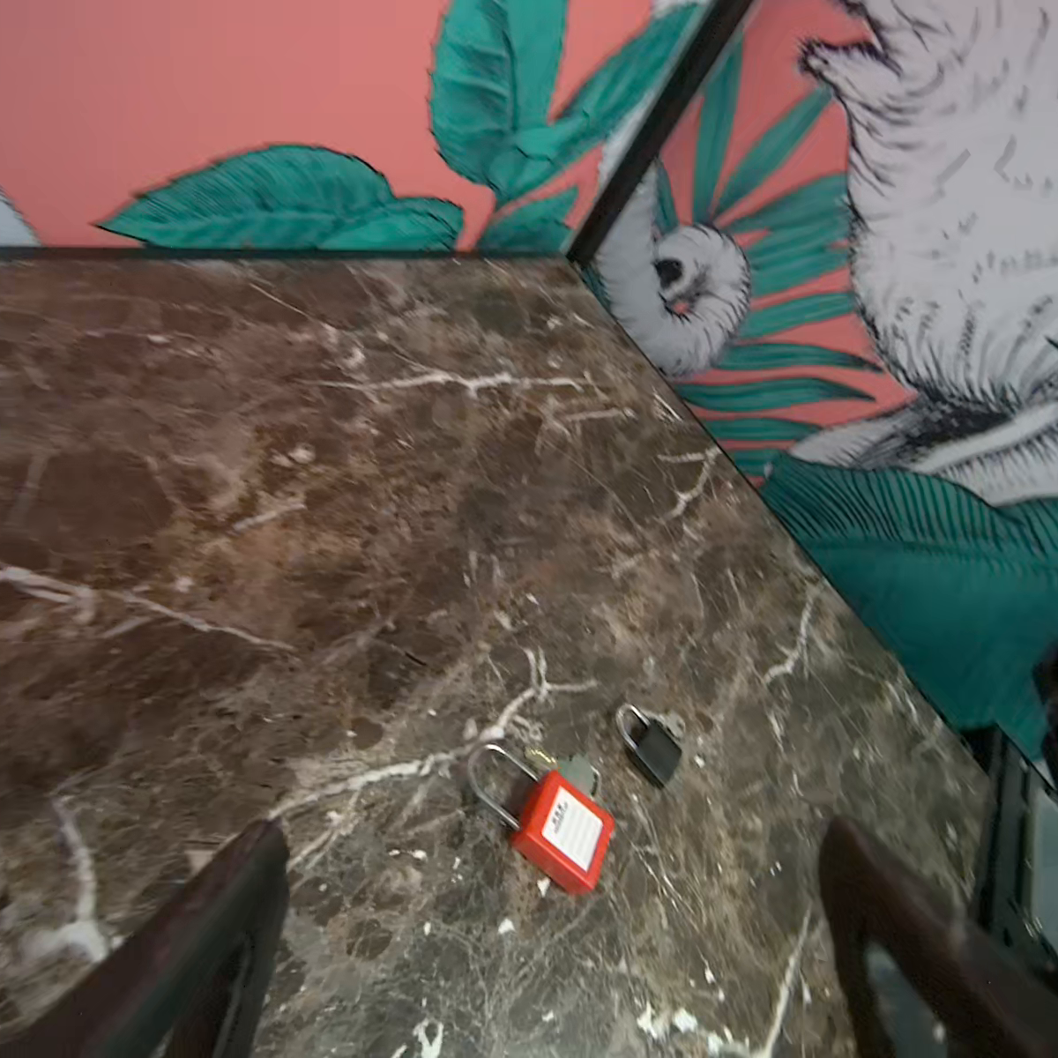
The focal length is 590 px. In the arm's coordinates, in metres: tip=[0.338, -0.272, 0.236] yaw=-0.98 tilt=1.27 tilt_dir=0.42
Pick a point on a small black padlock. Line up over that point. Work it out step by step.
Small black padlock: pixel (656, 751)
Where the gripper would land: (272, 1010)
Offset right in the picture ≈ 0.199 m
Offset up in the picture ≈ 0.130 m
Picture right, in the arm's axes = (cos(yaw), sin(yaw)) = (cos(-0.98), sin(-0.98)) = (0.557, -0.830)
Picture up, in the arm's axes = (-sin(yaw), cos(yaw)) = (0.830, 0.557)
Move = offset right × picture right + offset up × picture up = 0.199 × (0.557, -0.830) + 0.130 × (0.830, 0.557) = (0.219, -0.093) m
Target = tip + move = (0.338, -0.272) + (0.219, -0.093) = (0.557, -0.365) m
Distance to move = √(0.219² + (-0.093)²) = 0.238 m
Already lined up (within 0.02 m)? 0.238 ≥ 0.02, so no
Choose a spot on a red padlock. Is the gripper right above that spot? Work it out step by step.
Red padlock: pixel (562, 835)
Where the gripper would land: (272, 1010)
Offset right in the picture ≈ 0.122 m
Offset up in the picture ≈ 0.070 m
Picture right, in the arm's axes = (cos(yaw), sin(yaw)) = (cos(-0.98), sin(-0.98)) = (0.557, -0.830)
Picture up, in the arm's axes = (-sin(yaw), cos(yaw)) = (0.830, 0.557)
Move = offset right × picture right + offset up × picture up = 0.122 × (0.557, -0.830) + 0.070 × (0.830, 0.557) = (0.126, -0.062) m
Target = tip + move = (0.338, -0.272) + (0.126, -0.062) = (0.464, -0.334) m
Distance to move = √(0.126² + (-0.062)²) = 0.140 m
Lined up (within 0.02 m)? 0.140 ≥ 0.02, so no
